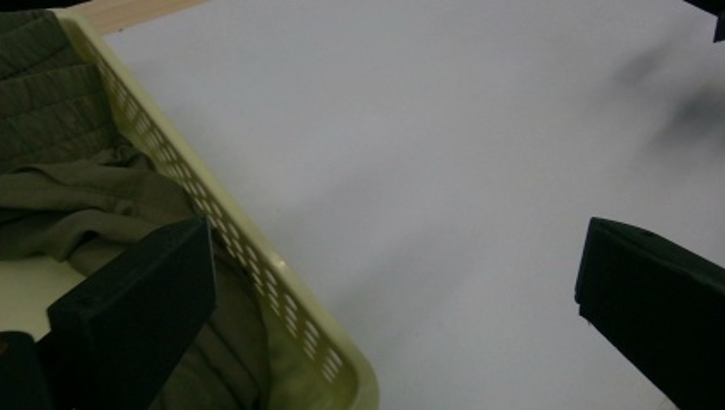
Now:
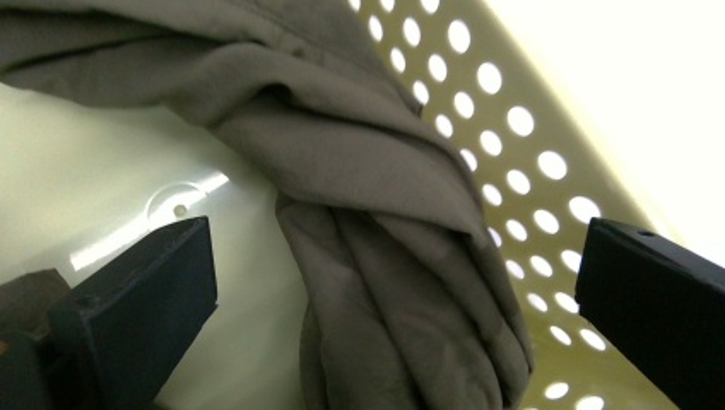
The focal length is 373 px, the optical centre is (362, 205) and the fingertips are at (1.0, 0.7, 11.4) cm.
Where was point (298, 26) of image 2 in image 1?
[129, 194]
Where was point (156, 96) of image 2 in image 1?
[35, 248]
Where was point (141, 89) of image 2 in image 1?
[24, 246]
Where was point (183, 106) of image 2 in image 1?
[52, 252]
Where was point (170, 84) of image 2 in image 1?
[39, 240]
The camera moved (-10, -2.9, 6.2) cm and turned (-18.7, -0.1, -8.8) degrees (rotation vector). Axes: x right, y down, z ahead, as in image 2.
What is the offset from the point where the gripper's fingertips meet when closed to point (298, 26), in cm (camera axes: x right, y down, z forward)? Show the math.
In image 1: (129, 194)
Lens distortion: small
Corrected for the turn = (129, 194) rotated by (18.7, 0.1, 8.8) degrees = (125, 27)
Shift in x = 125 - 298 = -173 px
Pixels from centre = 125 - 362 = -237 px
Depth = (focal length * move right - pixels from centre * move ahead) / shift = (373 * (-10) - (-237) * 6.2) / (-173) = (-3730 - (-1469.4)) / (-173) = -2260.6 / (-173) = 13.1 cm
Right of the camera = (x - centre x) * depth / focal length = (298 - 362) * 13.1 / 373 = -2.2 cm
Down from the camera = (y - centre y) * depth / focal length = (26 - 205) * 13.1 / 373 = -6.3 cm
From the fingertips = (right, down, depth) - fingertips = (-2.2, -6.3, 13.1) - (1.0, 0.7, 11.4) = (-3.2, -7.0, 1.7) cm
Between the fingers? no
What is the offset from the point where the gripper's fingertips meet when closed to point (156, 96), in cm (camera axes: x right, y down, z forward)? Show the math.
In image 1: (35, 248)
Lens distortion: small
Corrected for the turn = (35, 248) rotated by (18.7, 0.1, 8.8) degrees = (30, 72)
Shift in x = 30 - 156 = -126 px
Pixels from centre = 30 - 362 = -332 px
Depth = (focal length * move right - pixels from centre * move ahead) / shift = (373 * (-10) - (-332) * 6.2) / (-126) = (-3730 - (-2058.4)) / (-126) = -1671.6 / (-126) = 13.3 cm
Right of the camera = (x - centre x) * depth / focal length = (156 - 362) * 13.3 / 373 = -7.3 cm
Down from the camera = (y - centre y) * depth / focal length = (96 - 205) * 13.3 / 373 = -3.9 cm
From the fingertips = (right, down, depth) - fingertips = (-7.3, -3.9, 13.3) - (1.0, 0.7, 11.4) = (-8.3, -4.6, 1.9) cm
Between the fingers? no
